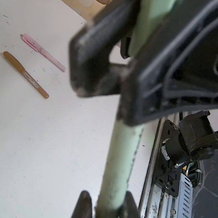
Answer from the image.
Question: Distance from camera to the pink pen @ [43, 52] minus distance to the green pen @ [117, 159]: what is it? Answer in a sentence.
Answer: From the camera, the pink pen @ [43, 52] is more distant than the green pen @ [117, 159] by 403 millimetres.

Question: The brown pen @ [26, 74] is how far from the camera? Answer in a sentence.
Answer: From the lens, the brown pen @ [26, 74] is about 417 millimetres away.

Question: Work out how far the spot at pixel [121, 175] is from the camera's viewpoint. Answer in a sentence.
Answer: The spot at pixel [121, 175] lies at roughly 74 millimetres from the camera.

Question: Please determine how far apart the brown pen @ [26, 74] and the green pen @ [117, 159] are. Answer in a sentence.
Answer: The estimated distance from the green pen @ [117, 159] to the brown pen @ [26, 74] is 404 millimetres.

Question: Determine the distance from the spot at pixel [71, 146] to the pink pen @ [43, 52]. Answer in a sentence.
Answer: Taking depth into account, the spot at pixel [71, 146] and the pink pen @ [43, 52] are 239 millimetres apart.

